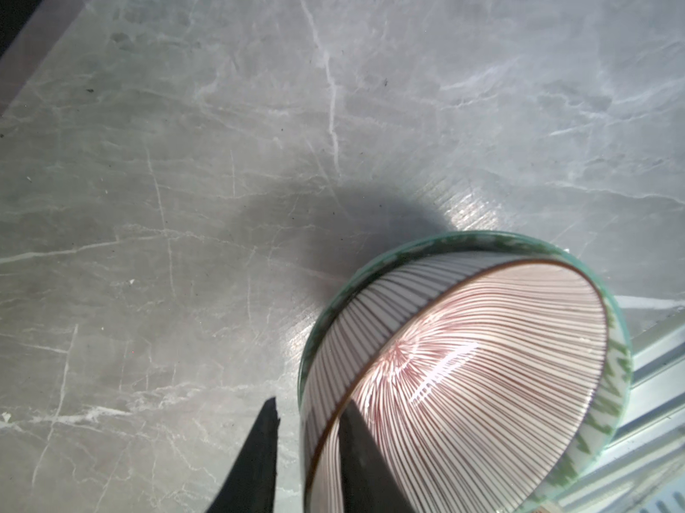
Prompt: Tell me whether the pinkish striped bowl at 464,377 sits left of the fingers.
Response: no

Prompt: How far to the side of the end effector does the green-white patterned bowl at 615,400 lie?
Response: 4.7 inches right

Prompt: What depth does the camera see the pinkish striped bowl at 464,377 at?
Response: 5.6 inches

Prompt: Along the tool's pointing axis, how far past the tip is the green-white patterned bowl at 615,400?
Response: 0.5 inches

